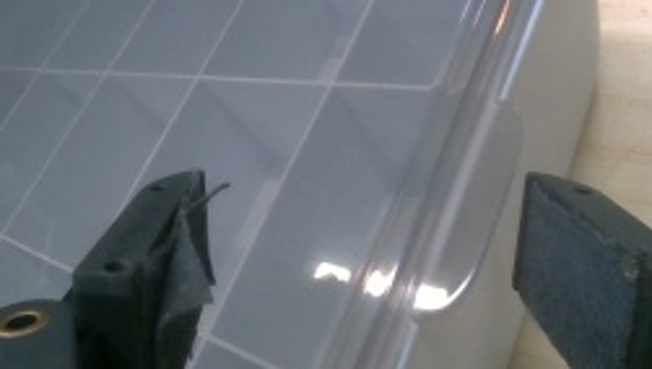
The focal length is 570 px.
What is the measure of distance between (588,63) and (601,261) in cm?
12.9

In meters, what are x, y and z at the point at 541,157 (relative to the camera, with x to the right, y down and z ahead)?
(0.062, -0.008, 0.165)

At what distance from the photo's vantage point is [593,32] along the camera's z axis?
0.186 metres

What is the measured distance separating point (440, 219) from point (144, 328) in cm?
4.8

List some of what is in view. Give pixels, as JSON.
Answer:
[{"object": "box", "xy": [281, 120]}]

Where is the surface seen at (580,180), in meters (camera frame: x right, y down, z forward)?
(0.083, -0.001, 0.187)

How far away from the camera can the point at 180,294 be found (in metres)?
0.078

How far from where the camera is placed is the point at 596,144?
190 mm

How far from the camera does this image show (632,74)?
0.195 m

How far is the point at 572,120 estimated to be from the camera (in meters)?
0.183

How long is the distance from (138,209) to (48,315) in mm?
21

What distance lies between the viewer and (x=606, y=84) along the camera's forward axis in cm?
19.8

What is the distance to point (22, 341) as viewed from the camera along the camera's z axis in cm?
6.3

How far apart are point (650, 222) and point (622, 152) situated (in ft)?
0.085

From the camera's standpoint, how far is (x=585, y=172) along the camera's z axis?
188 mm
